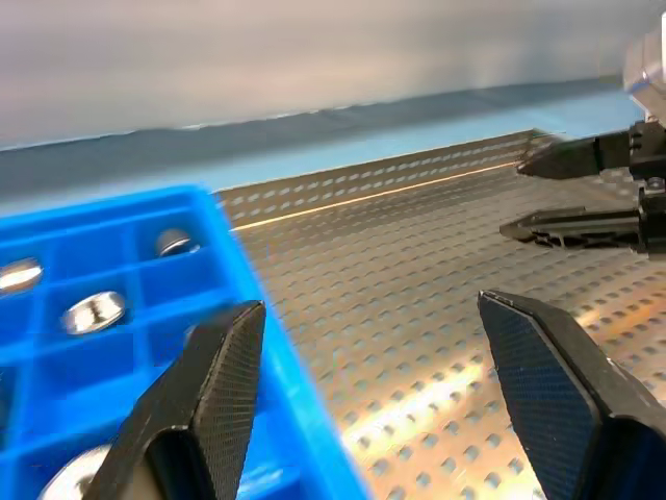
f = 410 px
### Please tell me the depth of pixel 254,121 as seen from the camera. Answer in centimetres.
It's about 58 cm away.

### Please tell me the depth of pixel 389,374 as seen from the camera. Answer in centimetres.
About 25 cm.

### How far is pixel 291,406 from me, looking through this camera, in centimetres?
The camera is 16 cm from pixel 291,406.

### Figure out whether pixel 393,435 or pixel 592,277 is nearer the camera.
Pixel 393,435, by the look of it.

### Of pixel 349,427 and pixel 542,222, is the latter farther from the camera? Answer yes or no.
yes

